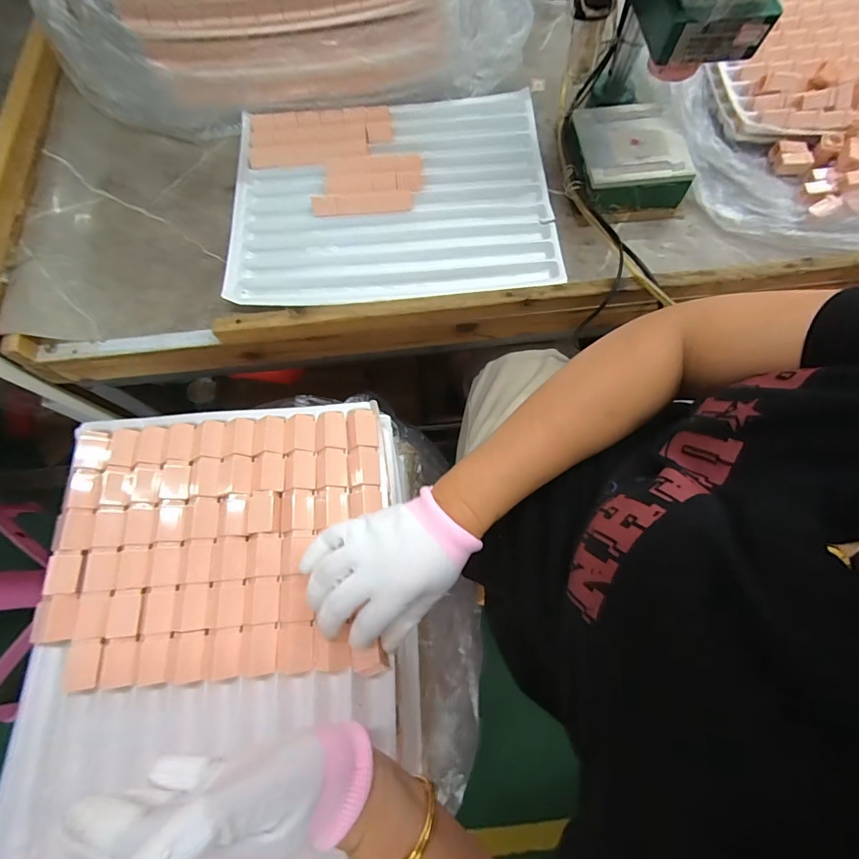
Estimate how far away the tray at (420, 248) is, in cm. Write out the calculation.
Opposite edges: (231, 220), (548, 188)
Actual span ≈ 40.4 cm
Span in pixels = sqrt((548 - 231)^2 + (220 - 188)^2) = 319 px
Focal length ≈ 410 px
Depth = focal length * actual span / span in pixels = 410 * 40.4 / 319 = 51.9 cm
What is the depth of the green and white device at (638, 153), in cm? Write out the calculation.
Opposite edges: (569, 161), (693, 162)
Actual span ≈ 15.3 cm
Span in pixels = sqrt((693 - 569)^2 + (162 - 161)^2) = 124 px
Depth = focal length * actual span / span in pixels = 410 * 15.3 / 124 = 50.6 cm
